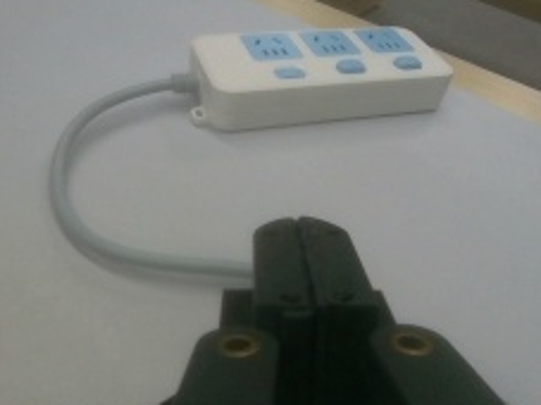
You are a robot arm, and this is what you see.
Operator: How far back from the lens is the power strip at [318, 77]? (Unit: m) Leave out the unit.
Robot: 0.321
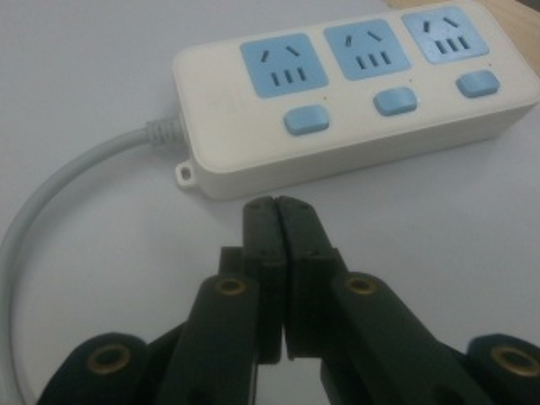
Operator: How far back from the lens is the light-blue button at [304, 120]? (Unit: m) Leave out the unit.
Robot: 0.158
